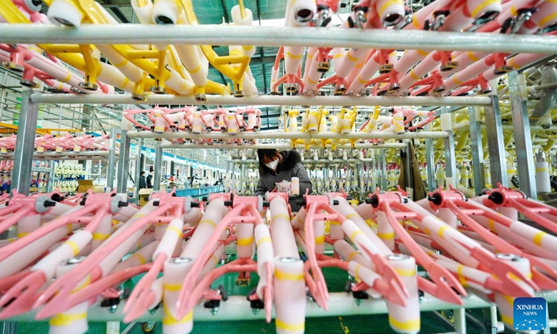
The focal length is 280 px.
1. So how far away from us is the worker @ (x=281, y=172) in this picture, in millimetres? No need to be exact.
2521 millimeters
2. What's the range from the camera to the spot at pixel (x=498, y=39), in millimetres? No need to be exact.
892 millimeters
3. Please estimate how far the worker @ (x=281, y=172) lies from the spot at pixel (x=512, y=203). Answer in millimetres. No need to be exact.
1663 millimeters
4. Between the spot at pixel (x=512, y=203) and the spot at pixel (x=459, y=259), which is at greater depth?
The spot at pixel (x=512, y=203)
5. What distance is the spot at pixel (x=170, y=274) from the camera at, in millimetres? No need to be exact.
783 millimeters
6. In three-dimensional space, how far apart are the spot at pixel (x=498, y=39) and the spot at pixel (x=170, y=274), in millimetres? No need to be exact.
1219 millimeters
